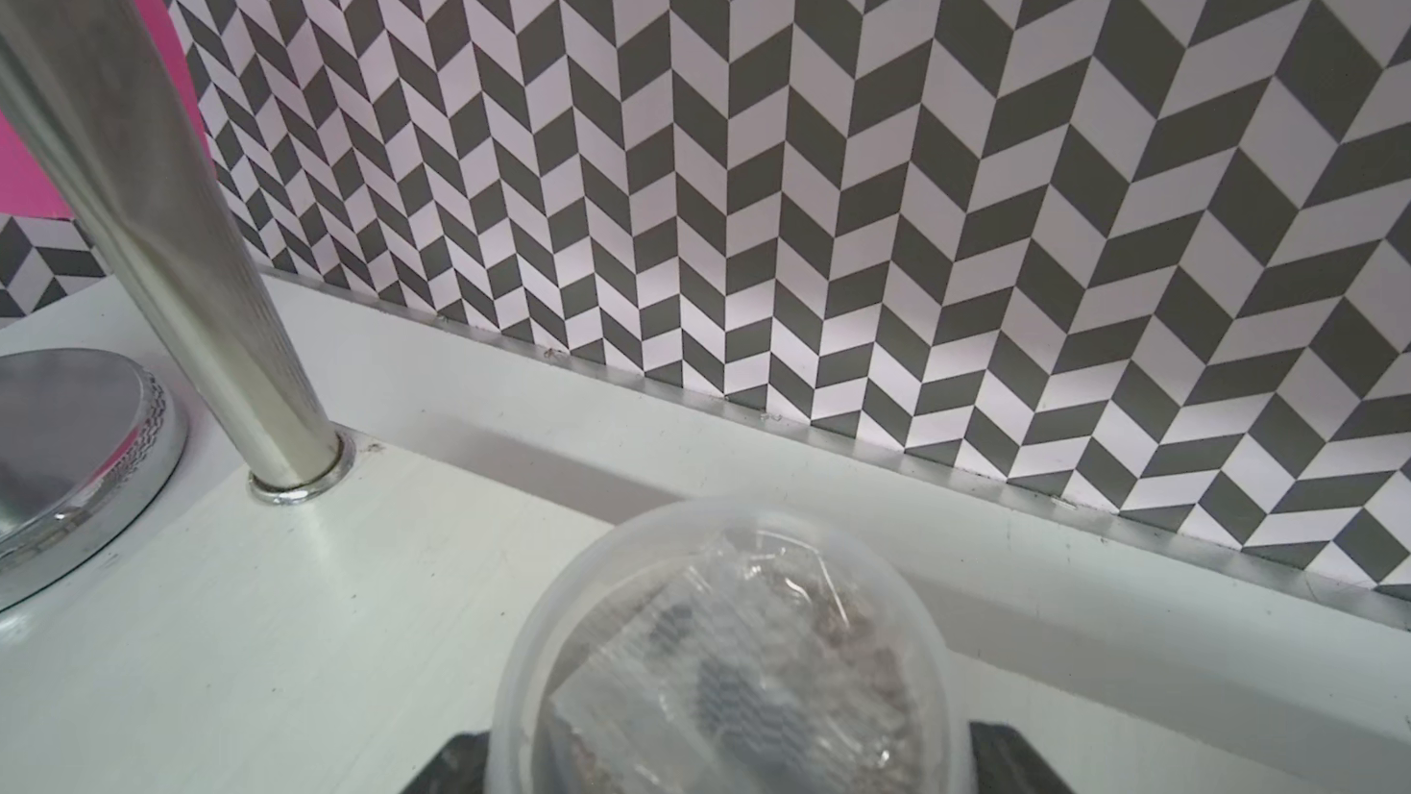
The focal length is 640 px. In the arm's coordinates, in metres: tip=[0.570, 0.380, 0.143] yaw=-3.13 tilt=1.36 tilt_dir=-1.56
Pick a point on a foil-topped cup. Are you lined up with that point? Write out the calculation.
Foil-topped cup: at (730, 681)
Going straight down, the gripper lands at: (698, 751)
Error right in the picture ≈ 0.005 m
Error up in the picture ≈ 0.005 m
Picture right, in the arm's axes = (cos(yaw), sin(yaw)) = (cos(-3.13), sin(-3.13)) = (-1.000, -0.012)
Picture up, in the arm's axes = (-sin(yaw), cos(yaw)) = (0.012, -1.000)
Move = error right * picture right + error up * picture up = 0.005 * (-1.000, -0.012) + 0.005 * (0.012, -1.000) = (-0.005, -0.005) m
Goal = tip + move = (0.570, 0.380) + (-0.005, -0.005) = (0.565, 0.375) m
Distance to move = sqrt((-0.005)^2 + (-0.005)^2) = 0.007 m
Lined up (within 0.02 m)? 0.007 < 0.02, so yes
